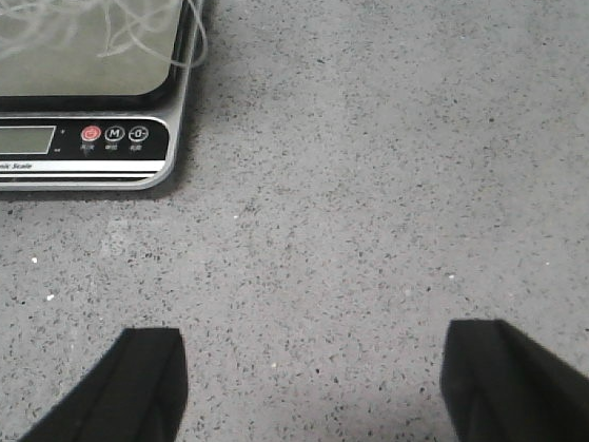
Next: the point at [466, 150] or the point at [198, 440], which is closer to the camera?
A) the point at [198, 440]
B) the point at [466, 150]
A

Along the viewing direction, how far away is the point at [53, 174]?
A) 46.7 centimetres
B) 30.9 centimetres
B

Quick one: depth of the point at [238, 66]?
A) 38.0 centimetres
B) 11.3 centimetres
C) 20.7 centimetres
D) 6.2 centimetres
A

How far into the scene is the point at [44, 171], counting from the camera?
A) 47.5 centimetres
B) 72.6 centimetres
C) 31.0 centimetres
D) 111.0 centimetres
C

The point at [508, 315] is how far from the camera?
A) 27.3 centimetres
B) 15.1 centimetres
A

How far does the camera sit from the point at [204, 64]?
A) 15.8 centimetres
B) 24.6 centimetres
C) 38.2 centimetres
C

How much is the distance from the point at [204, 64] to the point at [508, 315]?
A) 26.6 centimetres
B) 52.8 centimetres
A

